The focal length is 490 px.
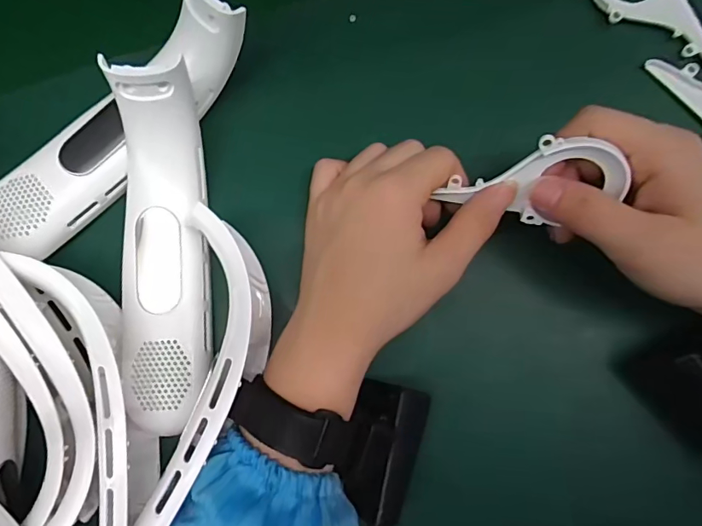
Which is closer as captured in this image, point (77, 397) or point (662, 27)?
point (77, 397)

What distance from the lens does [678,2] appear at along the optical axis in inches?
11.89

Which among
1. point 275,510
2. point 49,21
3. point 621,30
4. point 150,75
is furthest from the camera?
point 49,21

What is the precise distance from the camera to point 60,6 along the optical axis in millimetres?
376

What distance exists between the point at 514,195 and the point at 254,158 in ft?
0.507

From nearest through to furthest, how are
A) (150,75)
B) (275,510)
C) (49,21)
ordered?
(275,510), (150,75), (49,21)

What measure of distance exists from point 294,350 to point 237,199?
0.380 ft

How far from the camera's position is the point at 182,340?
0.265 metres

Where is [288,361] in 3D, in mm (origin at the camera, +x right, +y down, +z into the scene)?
(-32, 50, 238)

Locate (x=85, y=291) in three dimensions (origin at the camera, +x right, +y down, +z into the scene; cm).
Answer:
(-15.8, 1.7, 27.3)

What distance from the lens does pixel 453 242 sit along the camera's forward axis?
0.239m

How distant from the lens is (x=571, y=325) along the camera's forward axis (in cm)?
29.6

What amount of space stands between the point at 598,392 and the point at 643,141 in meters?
0.148

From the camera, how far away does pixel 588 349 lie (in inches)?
11.56

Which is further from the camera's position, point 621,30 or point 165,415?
point 621,30

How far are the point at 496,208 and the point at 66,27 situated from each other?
1.220 ft

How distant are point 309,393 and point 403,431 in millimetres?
58

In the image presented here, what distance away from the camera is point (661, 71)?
29.8 centimetres

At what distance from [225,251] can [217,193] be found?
7.1 centimetres

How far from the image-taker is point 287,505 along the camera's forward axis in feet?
0.707

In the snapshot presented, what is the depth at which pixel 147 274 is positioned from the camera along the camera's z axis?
0.265 metres

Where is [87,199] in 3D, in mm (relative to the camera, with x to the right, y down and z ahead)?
(-158, -38, 276)

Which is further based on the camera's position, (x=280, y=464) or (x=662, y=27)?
(x=662, y=27)
